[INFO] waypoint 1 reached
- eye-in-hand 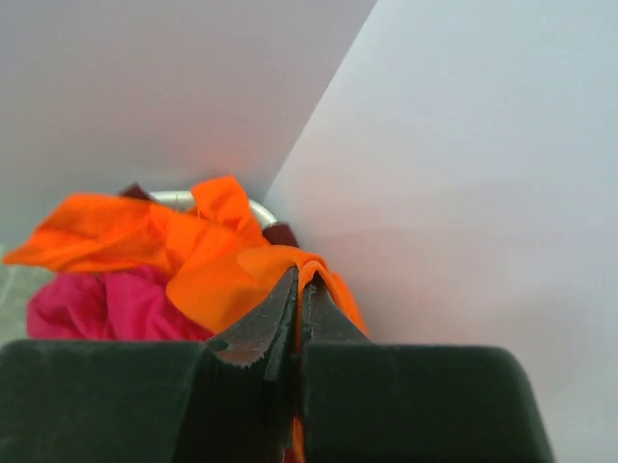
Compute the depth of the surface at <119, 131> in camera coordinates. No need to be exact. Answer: 0.37 m
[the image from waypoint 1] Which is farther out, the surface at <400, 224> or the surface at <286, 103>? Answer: the surface at <286, 103>
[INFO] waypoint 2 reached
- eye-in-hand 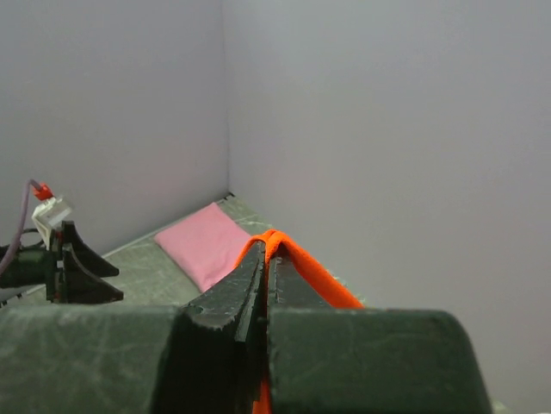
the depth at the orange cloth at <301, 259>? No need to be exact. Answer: 0.14 m
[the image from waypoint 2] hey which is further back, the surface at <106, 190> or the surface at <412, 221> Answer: the surface at <106, 190>
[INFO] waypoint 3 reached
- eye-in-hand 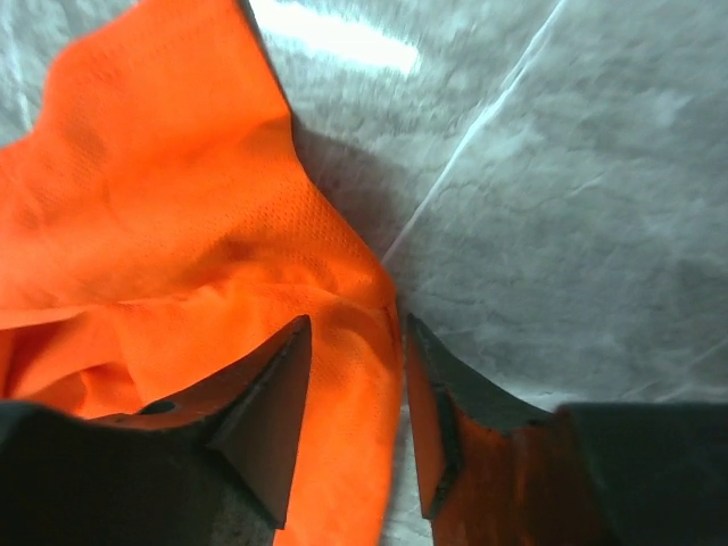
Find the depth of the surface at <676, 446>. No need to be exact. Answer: 0.03 m
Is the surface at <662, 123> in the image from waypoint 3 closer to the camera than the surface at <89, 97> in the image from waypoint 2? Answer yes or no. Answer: yes
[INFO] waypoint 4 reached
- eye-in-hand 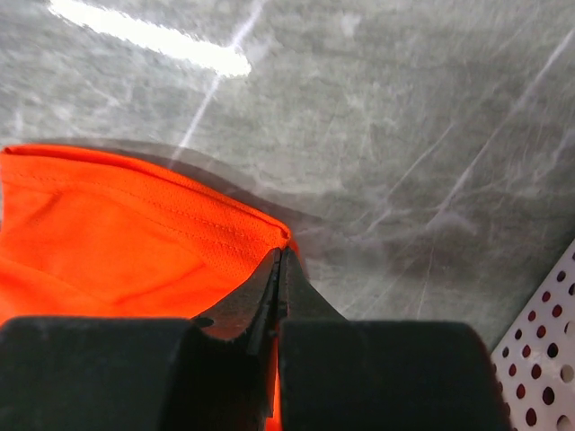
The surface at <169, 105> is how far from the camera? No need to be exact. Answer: 0.16 m
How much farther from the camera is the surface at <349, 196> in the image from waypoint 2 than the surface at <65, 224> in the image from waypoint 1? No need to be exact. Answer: 0.41 m
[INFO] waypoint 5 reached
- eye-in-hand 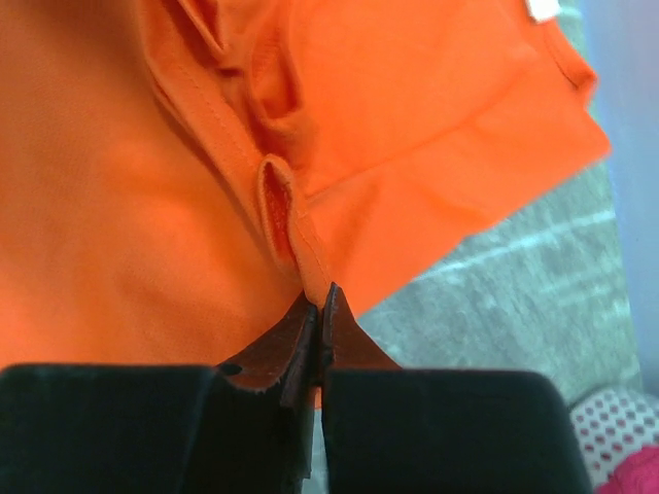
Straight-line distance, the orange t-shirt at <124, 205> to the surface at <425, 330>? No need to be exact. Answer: 0.19 m
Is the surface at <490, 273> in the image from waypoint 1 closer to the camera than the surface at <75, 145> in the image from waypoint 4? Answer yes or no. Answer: no
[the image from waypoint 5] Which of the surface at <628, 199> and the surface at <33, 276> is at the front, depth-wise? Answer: the surface at <33, 276>
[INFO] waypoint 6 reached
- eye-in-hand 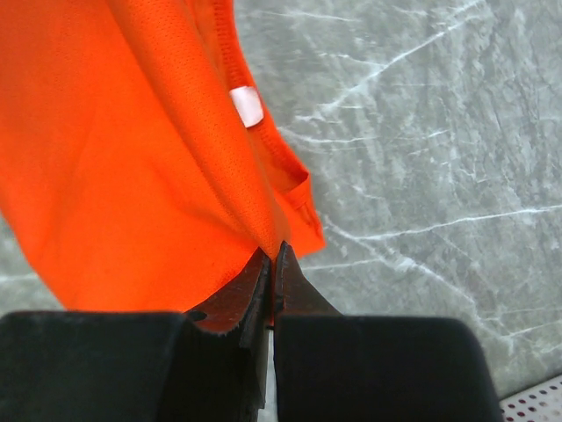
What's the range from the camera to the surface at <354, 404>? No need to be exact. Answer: 0.03 m
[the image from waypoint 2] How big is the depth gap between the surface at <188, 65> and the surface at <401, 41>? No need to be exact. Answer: 0.30 m
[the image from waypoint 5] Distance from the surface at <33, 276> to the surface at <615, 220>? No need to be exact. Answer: 0.38 m
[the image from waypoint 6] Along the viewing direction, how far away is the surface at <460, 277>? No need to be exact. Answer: 0.30 m
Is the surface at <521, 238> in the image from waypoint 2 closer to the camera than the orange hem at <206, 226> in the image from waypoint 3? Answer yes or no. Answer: no
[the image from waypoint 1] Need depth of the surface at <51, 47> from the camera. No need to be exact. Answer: 0.28 m
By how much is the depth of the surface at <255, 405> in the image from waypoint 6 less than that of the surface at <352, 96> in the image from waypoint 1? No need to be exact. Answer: 0.31 m
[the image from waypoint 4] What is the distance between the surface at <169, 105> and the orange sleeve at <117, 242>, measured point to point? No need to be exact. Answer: 0.08 m
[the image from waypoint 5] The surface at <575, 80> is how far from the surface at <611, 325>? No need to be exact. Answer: 0.21 m
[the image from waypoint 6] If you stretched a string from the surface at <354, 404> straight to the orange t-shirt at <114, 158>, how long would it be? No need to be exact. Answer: 0.21 m
